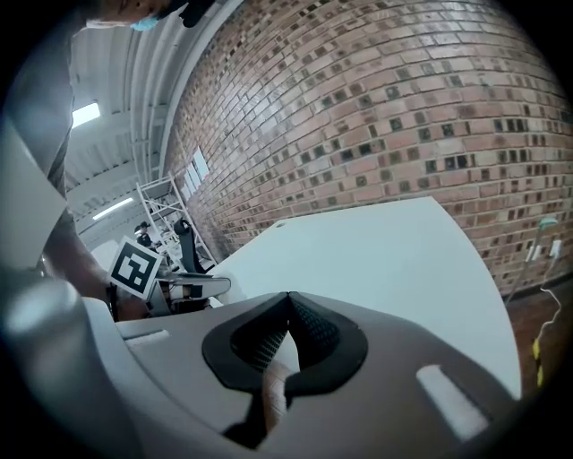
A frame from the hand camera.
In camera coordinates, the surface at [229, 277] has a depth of 23.4 centimetres.
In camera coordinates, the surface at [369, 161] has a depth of 46.0 centimetres.
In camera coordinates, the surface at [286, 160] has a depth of 66.2 centimetres.
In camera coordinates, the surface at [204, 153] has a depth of 103.8 centimetres.
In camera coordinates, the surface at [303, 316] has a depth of 8.3 centimetres.
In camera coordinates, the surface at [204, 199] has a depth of 142.3 centimetres.
